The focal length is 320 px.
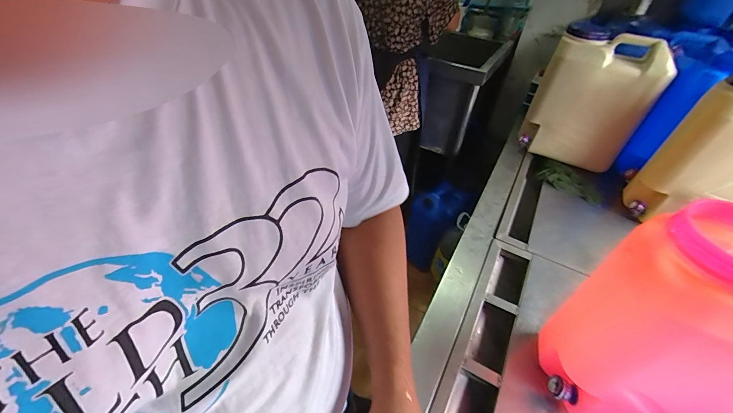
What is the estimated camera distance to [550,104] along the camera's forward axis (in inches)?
41.10

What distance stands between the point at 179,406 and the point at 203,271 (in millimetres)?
95

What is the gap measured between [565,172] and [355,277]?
3.356ft

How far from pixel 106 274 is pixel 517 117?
153.1 cm

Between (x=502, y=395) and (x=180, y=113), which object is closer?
(x=180, y=113)

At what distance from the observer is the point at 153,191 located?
0.530 feet

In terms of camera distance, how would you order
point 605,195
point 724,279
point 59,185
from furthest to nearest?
point 605,195, point 724,279, point 59,185

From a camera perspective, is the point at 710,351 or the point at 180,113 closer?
the point at 180,113

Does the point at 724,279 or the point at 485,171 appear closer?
the point at 724,279

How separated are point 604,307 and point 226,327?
515mm

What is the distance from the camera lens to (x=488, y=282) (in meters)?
0.782

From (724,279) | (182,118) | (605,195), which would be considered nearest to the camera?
(182,118)

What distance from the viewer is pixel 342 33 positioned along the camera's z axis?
0.221 meters

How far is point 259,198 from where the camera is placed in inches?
7.77

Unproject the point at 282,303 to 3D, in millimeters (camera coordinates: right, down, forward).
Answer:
(-69, 80, 261)

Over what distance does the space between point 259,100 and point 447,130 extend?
1.284 meters

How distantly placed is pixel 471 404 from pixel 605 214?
2.385 feet

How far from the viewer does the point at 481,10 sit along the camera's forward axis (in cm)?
152.4

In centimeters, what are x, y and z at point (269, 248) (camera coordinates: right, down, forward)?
(-6.5, 2.8, 21.2)

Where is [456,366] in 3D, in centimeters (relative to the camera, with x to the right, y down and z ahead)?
(17.8, 31.7, 62.6)

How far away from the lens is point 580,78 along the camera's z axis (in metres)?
0.937

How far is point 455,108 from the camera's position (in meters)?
1.310

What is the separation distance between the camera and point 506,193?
1.024 metres
